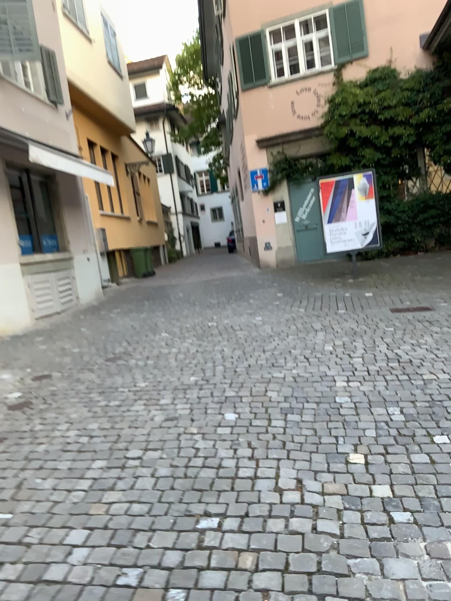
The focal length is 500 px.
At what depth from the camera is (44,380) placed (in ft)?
15.3

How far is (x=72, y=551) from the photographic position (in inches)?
83.3

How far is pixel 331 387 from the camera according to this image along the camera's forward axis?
3832 mm

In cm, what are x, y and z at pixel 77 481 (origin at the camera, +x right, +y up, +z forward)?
(-79, -101, 270)

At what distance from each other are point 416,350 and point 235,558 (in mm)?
3152

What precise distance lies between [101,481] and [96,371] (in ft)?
7.12

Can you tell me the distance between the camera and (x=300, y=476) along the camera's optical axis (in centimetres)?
258

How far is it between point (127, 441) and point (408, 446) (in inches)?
66.3

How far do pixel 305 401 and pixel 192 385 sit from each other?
1.00m

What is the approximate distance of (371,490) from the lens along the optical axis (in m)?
2.43

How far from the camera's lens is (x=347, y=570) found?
73.2 inches

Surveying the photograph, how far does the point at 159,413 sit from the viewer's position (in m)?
3.58

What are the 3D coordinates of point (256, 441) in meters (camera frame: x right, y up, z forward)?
(0.19, -0.88, 3.01)

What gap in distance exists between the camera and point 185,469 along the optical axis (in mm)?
2729

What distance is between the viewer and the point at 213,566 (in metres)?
1.93

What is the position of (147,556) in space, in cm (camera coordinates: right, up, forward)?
(-31, -106, 203)

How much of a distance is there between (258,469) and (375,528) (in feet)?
2.38
